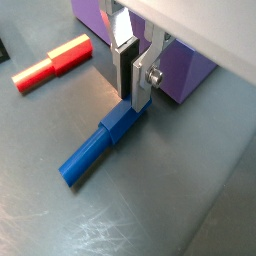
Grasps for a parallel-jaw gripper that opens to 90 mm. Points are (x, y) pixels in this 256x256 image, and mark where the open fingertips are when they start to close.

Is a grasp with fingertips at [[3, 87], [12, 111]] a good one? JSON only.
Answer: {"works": false, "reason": "misses"}

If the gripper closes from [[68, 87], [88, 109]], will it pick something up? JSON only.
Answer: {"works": false, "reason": "misses"}

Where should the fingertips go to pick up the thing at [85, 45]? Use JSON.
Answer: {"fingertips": [[44, 57], [72, 82]]}

